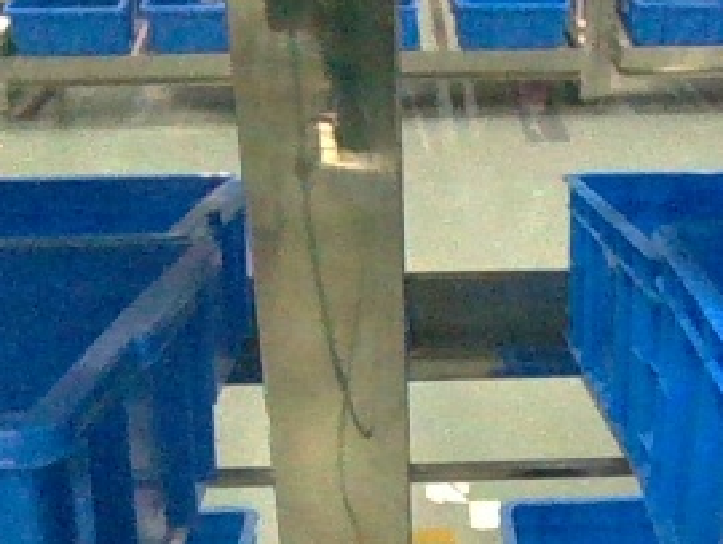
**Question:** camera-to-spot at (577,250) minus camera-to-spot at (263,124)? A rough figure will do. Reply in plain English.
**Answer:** It's 70 cm farther away.

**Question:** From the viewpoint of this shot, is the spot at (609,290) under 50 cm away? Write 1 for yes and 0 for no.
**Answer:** 0

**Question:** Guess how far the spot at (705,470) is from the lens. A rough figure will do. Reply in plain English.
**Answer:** 51 cm.

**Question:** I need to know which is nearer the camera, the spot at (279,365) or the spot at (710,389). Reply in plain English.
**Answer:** The nearer one is the spot at (279,365).

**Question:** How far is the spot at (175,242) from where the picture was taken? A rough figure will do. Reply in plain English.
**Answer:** Estimated at 72 cm.

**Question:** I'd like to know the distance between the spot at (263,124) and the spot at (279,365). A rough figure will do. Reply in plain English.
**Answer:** Best guess: 6 cm.

